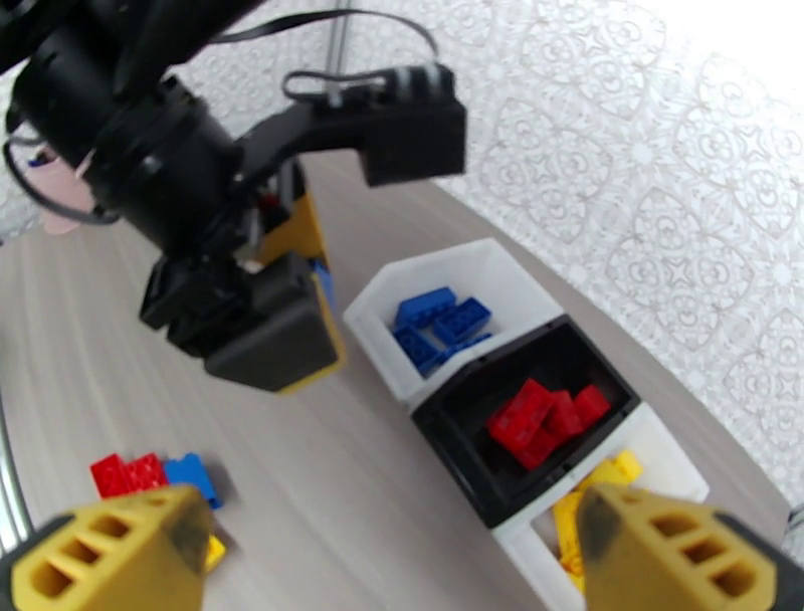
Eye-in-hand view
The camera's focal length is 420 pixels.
The gripper must shift which way to line up with the small blue brick at column 453, row 328, left or right?
=> right
The gripper must shift which way to line up with the black bin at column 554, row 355, left or right?
=> right
gripper pushed 20 cm where it points... still short of the small blue brick at column 453, row 328?
=> yep
Forward distance along the gripper's axis, fingertips to the black bin in cm?
=> 28.7
